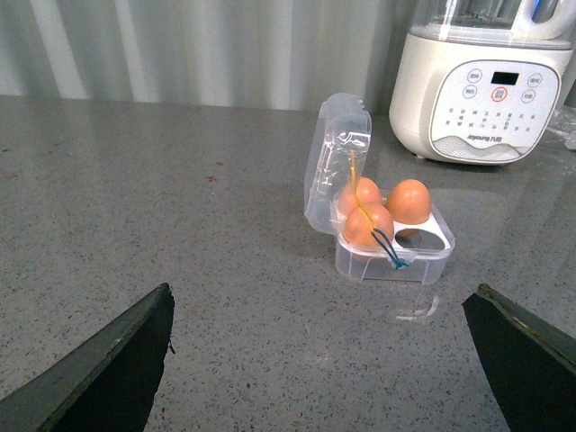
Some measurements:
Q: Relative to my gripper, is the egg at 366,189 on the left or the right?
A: Right, judging by the image.
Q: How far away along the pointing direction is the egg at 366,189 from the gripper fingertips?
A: 22.0 cm ahead.
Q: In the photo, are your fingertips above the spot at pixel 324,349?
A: Yes.
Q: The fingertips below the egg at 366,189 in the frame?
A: Yes.
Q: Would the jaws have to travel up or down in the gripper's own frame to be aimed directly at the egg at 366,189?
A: It's down.
